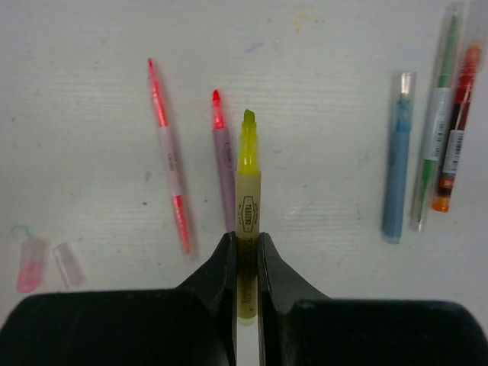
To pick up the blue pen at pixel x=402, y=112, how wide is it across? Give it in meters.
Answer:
roughly 0.012 meters
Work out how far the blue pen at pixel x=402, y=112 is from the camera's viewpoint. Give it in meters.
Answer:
roughly 0.200 meters
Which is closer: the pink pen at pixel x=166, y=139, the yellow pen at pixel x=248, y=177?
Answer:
the yellow pen
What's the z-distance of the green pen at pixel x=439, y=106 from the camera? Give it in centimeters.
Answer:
roughly 20.0 centimeters
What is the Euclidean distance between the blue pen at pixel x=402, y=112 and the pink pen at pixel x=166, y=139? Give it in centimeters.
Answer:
roughly 16.0 centimeters
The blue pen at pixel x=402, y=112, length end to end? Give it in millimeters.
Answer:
roughly 120 millimeters
